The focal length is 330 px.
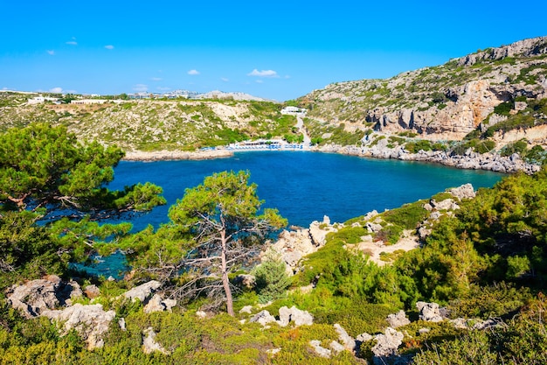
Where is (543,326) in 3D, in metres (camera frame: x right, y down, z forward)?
(4.28, 2.28, 5.30)

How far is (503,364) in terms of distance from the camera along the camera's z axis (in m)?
4.94

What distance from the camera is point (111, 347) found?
6211 mm

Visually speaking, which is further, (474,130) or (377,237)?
(474,130)

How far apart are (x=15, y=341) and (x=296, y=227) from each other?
28.5 m

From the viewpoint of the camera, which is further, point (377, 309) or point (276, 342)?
point (377, 309)

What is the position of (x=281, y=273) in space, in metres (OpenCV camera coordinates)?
(0.39, 4.24, 15.59)

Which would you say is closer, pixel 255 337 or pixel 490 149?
pixel 255 337

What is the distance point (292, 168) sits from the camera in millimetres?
66438

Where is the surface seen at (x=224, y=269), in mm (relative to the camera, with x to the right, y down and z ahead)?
(-1821, 3191, 12336)

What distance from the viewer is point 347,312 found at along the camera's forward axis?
11.0 m

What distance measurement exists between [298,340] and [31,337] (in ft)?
18.0

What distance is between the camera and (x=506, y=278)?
1172cm

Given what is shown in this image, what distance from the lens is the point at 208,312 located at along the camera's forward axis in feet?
40.2

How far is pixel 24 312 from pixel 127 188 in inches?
268

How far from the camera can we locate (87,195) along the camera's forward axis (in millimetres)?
12023

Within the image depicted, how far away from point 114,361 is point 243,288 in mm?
11825

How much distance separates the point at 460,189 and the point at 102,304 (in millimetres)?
31419

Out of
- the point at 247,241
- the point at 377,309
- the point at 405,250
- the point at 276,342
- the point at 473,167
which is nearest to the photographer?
the point at 276,342

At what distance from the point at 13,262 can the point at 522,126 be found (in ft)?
251

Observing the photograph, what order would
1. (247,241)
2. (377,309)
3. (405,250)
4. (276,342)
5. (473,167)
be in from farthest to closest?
(473,167) > (405,250) > (247,241) > (377,309) > (276,342)

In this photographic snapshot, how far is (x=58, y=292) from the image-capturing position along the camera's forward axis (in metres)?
10.3

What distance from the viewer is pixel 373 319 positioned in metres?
10.3
